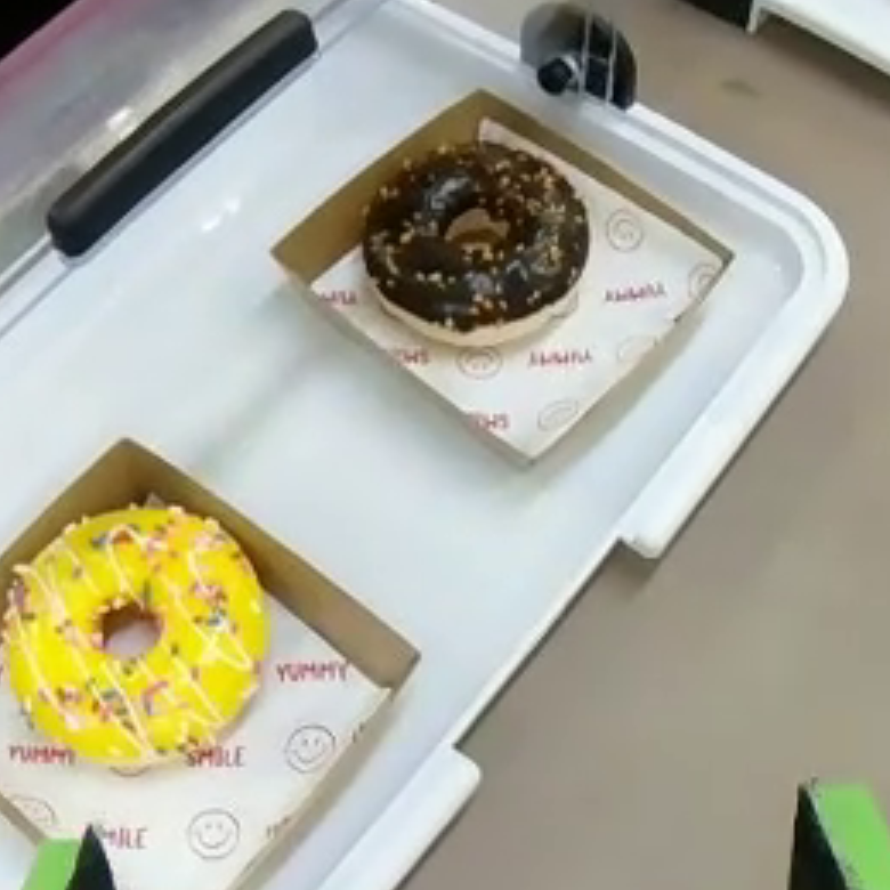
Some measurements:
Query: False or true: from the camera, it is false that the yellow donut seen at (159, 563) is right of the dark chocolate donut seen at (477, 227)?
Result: true
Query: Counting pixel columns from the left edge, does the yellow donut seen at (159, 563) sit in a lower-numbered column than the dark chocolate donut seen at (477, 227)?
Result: yes
